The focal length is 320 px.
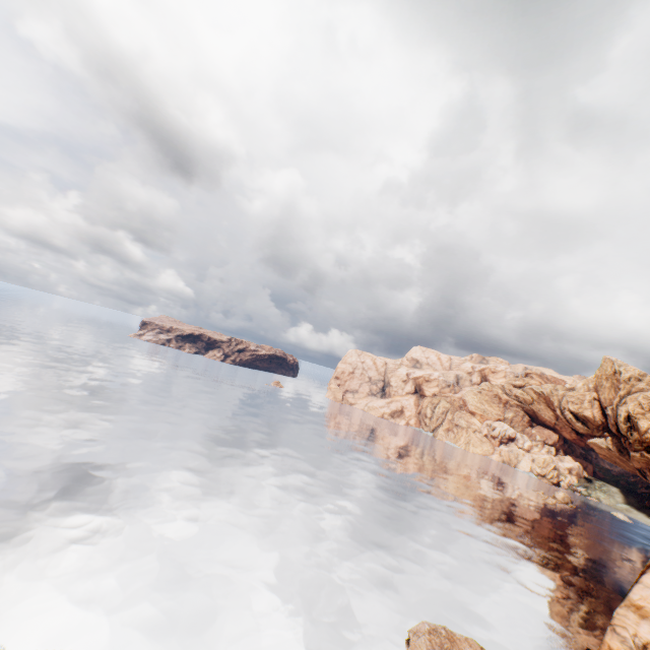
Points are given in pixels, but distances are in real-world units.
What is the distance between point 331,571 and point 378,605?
5.51 metres

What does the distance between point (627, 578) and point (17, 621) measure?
261 feet

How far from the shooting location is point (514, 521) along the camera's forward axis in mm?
64562

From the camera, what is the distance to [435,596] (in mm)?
35219

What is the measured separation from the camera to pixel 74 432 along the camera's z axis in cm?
4950

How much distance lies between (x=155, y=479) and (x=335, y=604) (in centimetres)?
2696

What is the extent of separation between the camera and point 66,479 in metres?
37.4

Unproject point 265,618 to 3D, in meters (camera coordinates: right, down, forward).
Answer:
(-4.87, 24.02, 26.64)

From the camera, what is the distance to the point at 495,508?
6906 cm

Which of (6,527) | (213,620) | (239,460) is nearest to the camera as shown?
(213,620)

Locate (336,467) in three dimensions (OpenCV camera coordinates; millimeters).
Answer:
(2385, 29143, 66375)

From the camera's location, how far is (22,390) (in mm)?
60062

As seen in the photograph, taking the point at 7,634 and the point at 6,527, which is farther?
the point at 6,527

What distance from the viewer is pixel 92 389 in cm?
7219

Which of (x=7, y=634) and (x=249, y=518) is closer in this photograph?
(x=7, y=634)

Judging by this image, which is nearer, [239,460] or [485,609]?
[485,609]

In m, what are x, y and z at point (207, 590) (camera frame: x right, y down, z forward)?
(-10.00, 22.64, 27.70)

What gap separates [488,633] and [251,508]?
28383 mm

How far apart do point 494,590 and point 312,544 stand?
22912mm

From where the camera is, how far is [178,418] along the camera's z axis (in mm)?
68750

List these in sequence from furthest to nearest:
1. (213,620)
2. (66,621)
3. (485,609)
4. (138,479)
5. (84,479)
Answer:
(138,479)
(84,479)
(485,609)
(213,620)
(66,621)

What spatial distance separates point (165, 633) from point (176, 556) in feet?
25.9

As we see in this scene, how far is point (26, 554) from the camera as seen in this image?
26266mm
